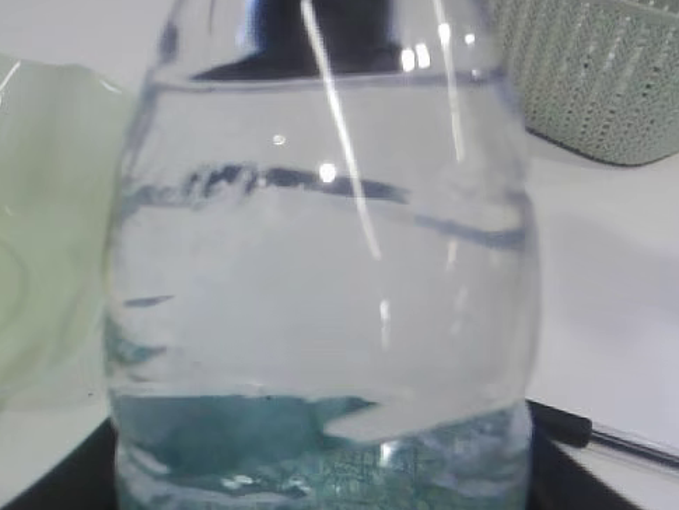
Of the spot at pixel 602,307 and the spot at pixel 539,449, the shallower in depth is the spot at pixel 539,449.
From the lens, the spot at pixel 511,271 is about 31.4 cm away.
distance from the spot at pixel 619,348 to the spot at pixel 539,449 is roughly 21.0 cm
Of the spot at pixel 661,41 and the spot at pixel 619,348, nearest the camera position is the spot at pixel 619,348.
From the lens, the spot at pixel 14,153 is about 29.5 cm away.
